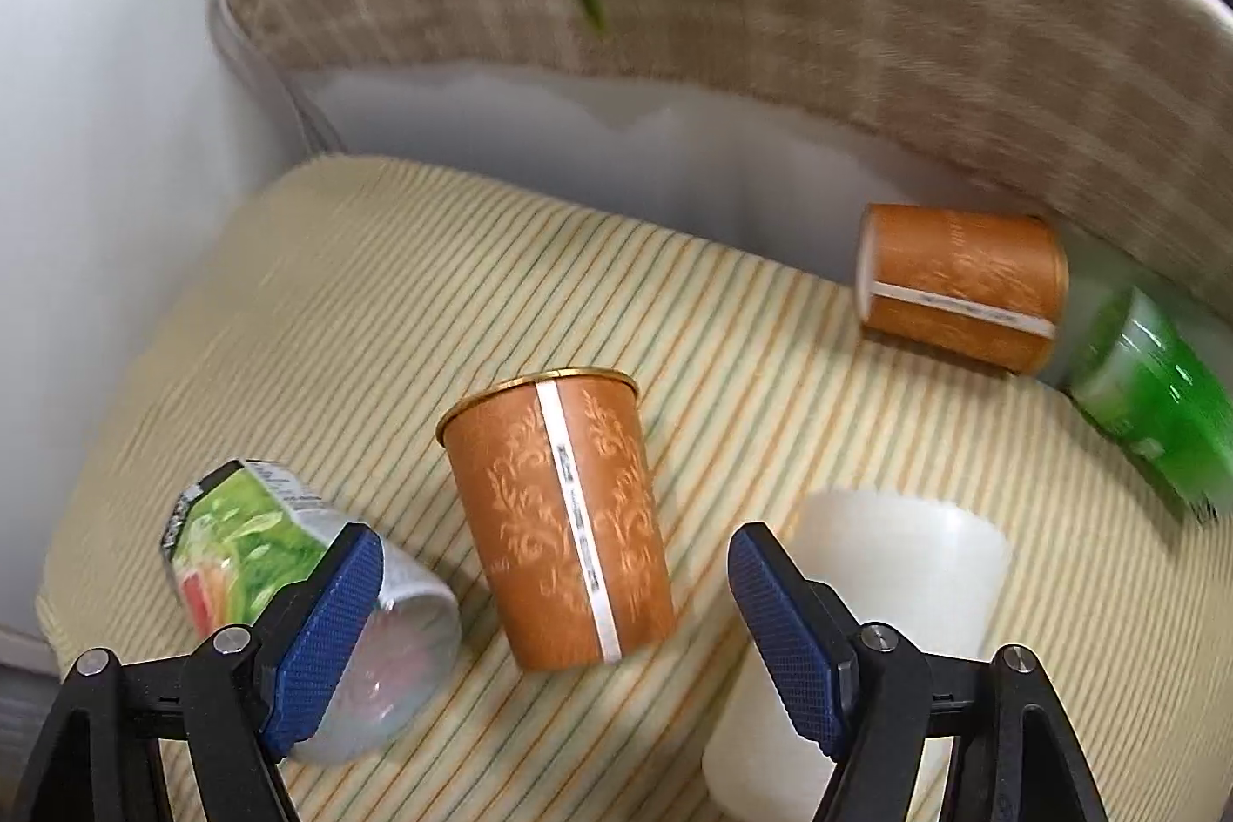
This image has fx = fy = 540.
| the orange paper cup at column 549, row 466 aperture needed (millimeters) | 55 |
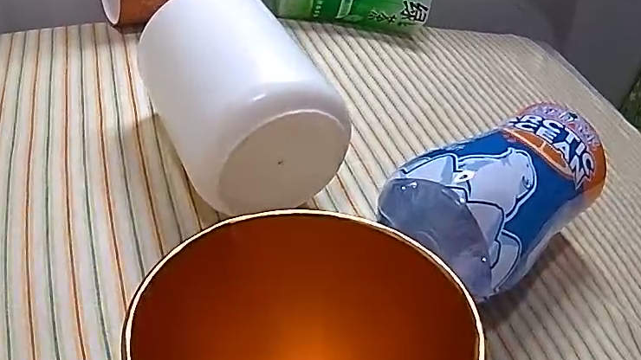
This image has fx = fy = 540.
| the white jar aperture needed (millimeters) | 65 |
